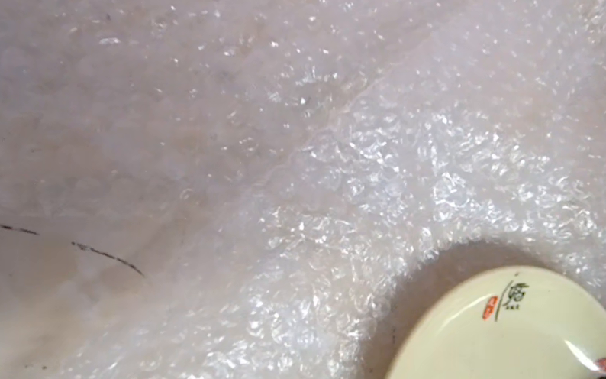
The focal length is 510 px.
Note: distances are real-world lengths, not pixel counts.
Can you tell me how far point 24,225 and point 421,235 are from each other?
0.148 m

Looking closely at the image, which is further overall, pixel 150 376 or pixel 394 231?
pixel 394 231

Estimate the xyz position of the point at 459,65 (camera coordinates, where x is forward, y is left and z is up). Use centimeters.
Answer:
(24.0, -7.4, 5.3)

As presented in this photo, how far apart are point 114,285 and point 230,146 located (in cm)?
6.1

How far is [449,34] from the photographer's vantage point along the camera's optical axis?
0.790ft

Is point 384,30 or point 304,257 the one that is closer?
point 304,257

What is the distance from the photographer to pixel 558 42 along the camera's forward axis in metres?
0.265

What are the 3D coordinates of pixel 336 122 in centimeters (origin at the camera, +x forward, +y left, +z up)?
(21.4, -1.5, 2.5)

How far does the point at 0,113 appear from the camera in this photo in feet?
0.569

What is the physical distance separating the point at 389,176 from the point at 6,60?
0.142m

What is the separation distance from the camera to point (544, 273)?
0.728 feet

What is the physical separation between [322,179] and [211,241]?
5.0cm

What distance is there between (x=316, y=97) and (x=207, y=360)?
0.341 ft

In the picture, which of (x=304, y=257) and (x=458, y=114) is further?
(x=458, y=114)

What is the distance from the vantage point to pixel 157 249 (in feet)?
0.598

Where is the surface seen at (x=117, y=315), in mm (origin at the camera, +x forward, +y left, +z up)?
(175, 61, -40)

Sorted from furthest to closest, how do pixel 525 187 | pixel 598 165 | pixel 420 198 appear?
pixel 598 165 > pixel 525 187 > pixel 420 198

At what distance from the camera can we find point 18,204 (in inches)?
6.72

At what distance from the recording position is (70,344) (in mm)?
169

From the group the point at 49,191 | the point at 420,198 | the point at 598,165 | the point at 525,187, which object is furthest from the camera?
the point at 598,165

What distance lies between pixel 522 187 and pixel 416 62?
77 millimetres

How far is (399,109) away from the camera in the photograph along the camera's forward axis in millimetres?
225

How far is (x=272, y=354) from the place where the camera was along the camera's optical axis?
7.47 inches
